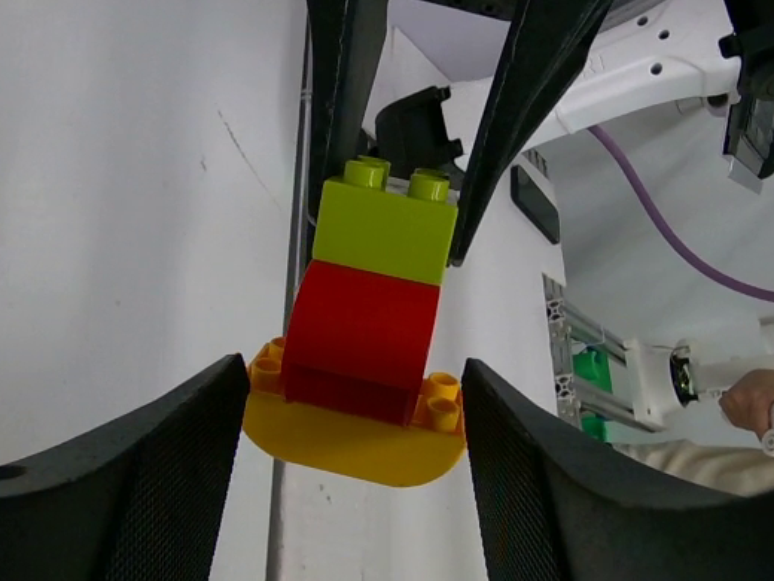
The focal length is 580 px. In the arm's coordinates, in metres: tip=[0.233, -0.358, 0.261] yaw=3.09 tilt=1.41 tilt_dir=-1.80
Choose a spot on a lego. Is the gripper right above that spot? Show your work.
Lego: pixel (378, 231)
Going straight down, the gripper lands at: (12, 468)
Gap right in the picture ≈ -0.019 m, after correcting for the viewing angle (in raw pixels, the point is right of the landing spot)
Gap up in the picture ≈ 0.021 m
Picture right, in the arm's axes = (cos(yaw), sin(yaw)) = (cos(3.09), sin(3.09)) = (-0.999, 0.052)
Picture up, in the arm's axes = (-sin(yaw), cos(yaw)) = (-0.052, -0.999)
Move = gap right * picture right + gap up * picture up = -0.019 * (-0.999, 0.052) + 0.021 * (-0.052, -0.999) = (0.018, -0.022) m
Goal = tip + move = (0.233, -0.358) + (0.018, -0.022) = (0.251, -0.380) m
Distance to move = sqrt(0.018^2 + (-0.022)^2) = 0.028 m
Lined up (within 0.02 m)? 0.028 >= 0.02, so no
